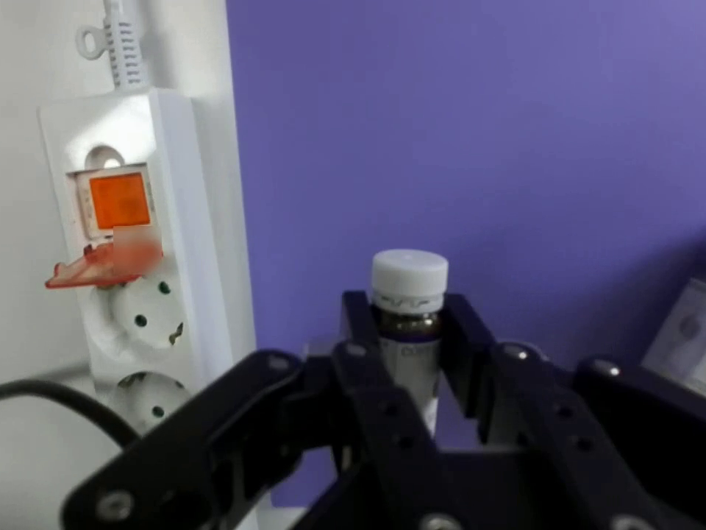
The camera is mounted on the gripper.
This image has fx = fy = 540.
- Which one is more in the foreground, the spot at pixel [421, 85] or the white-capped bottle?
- The white-capped bottle.
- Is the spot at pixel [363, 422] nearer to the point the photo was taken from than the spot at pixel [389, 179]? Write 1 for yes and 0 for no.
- 1
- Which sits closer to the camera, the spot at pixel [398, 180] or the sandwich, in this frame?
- I can't answer that: there isn't a sandwich in the photo.
